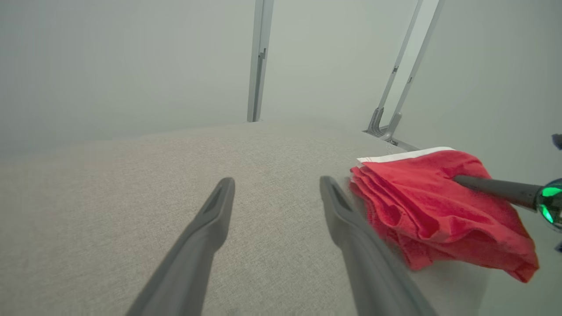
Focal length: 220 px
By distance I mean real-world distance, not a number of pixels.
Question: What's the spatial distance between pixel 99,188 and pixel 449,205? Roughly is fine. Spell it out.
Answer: Thirty-eight centimetres.

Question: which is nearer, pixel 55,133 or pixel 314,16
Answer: Pixel 55,133.

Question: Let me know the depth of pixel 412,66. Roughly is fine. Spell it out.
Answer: One hundred fifteen centimetres.

